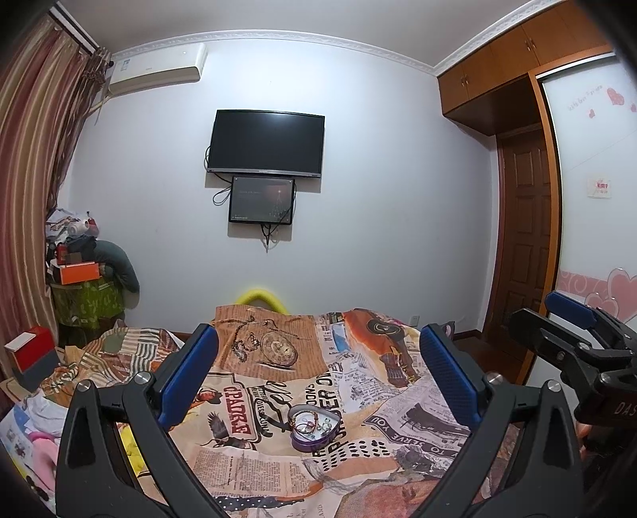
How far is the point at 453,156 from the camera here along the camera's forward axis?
1.76m

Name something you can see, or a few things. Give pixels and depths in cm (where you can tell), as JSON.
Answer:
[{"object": "purple heart-shaped tin", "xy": [315, 426], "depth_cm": 37.0}, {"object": "newspaper-print cover", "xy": [279, 470]}]

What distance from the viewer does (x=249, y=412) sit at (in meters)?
0.40

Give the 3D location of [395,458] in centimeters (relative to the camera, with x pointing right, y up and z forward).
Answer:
(12.1, -31.7, 27.3)

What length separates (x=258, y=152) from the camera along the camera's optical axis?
1401mm

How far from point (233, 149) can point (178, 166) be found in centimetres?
41.6

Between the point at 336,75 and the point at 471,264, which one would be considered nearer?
the point at 336,75

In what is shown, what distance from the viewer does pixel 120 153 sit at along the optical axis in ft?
4.06

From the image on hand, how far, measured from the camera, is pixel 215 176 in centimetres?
143.1

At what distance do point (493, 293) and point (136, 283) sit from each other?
9.709ft

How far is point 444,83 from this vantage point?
1.57 m

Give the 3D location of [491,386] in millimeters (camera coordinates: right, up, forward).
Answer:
(65, -49, 66)

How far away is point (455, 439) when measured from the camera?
29.4cm

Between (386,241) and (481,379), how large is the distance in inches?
67.24

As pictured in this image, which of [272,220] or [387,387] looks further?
[272,220]

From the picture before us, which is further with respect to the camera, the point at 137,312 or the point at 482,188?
the point at 482,188

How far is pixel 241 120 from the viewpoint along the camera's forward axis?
1.35 m

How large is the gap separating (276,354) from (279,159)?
116.7cm
